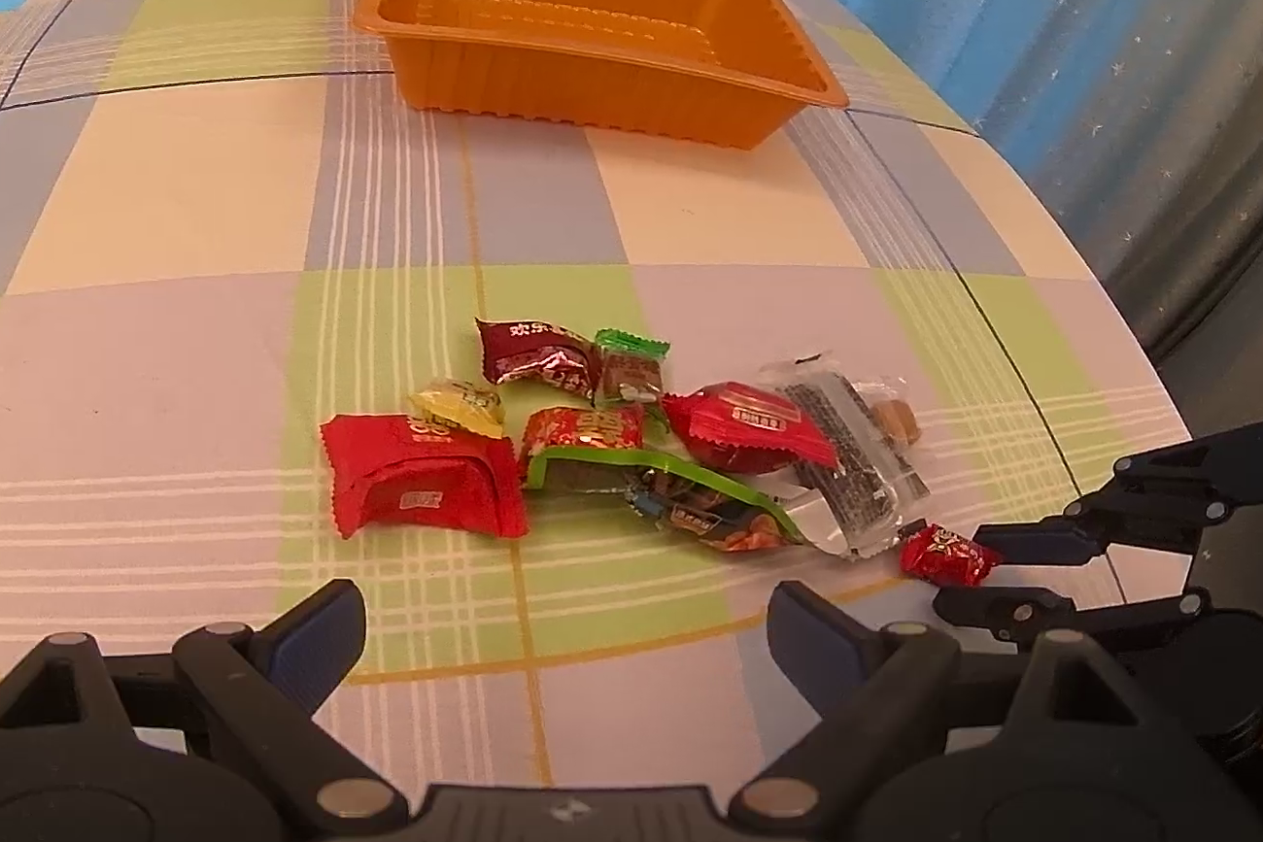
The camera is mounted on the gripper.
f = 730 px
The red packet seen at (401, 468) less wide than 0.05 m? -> yes
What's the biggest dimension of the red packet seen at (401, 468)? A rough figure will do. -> 0.06 m
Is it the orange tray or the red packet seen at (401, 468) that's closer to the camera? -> the red packet
